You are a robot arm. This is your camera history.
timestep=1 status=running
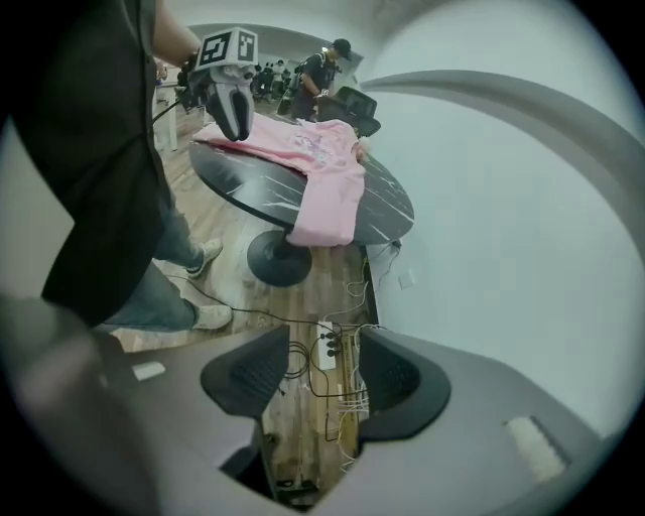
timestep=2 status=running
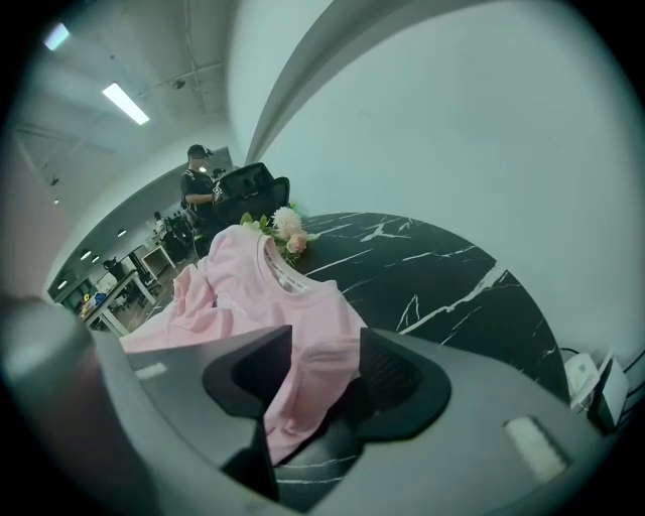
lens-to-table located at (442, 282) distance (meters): 0.16
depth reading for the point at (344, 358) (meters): 0.11
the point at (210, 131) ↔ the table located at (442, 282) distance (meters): 4.33
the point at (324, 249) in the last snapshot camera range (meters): 0.31
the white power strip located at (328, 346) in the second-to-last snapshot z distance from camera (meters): 0.68
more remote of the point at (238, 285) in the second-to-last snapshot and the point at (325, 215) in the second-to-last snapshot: point at (238, 285) in the second-to-last snapshot
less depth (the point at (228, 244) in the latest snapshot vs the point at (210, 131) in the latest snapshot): point at (228, 244) in the latest snapshot
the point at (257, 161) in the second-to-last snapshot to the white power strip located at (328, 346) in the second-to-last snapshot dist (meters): 0.78
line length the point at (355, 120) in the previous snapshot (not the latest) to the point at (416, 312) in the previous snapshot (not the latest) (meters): 1.39
